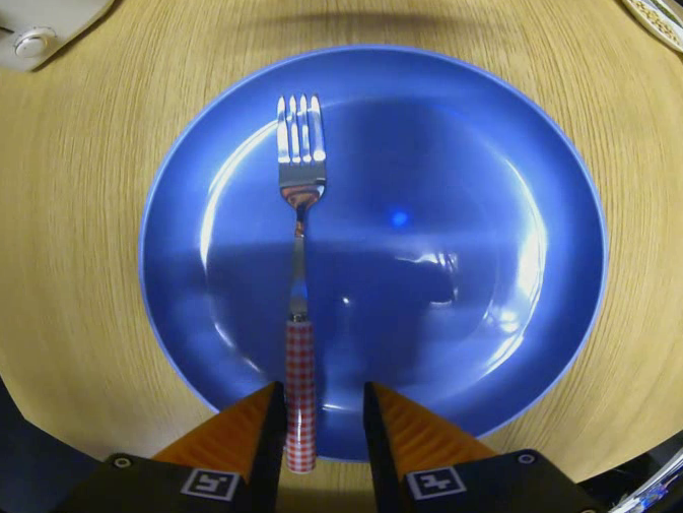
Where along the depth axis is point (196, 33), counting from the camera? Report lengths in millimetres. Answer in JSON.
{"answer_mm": 143}
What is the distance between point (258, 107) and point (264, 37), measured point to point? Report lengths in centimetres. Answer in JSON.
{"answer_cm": 7.0}
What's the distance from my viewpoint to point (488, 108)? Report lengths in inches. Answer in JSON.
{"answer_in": 4.7}
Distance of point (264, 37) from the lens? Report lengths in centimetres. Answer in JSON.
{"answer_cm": 14.1}
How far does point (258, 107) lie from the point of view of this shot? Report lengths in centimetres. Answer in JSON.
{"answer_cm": 12.3}
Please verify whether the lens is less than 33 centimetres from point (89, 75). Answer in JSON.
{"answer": true}
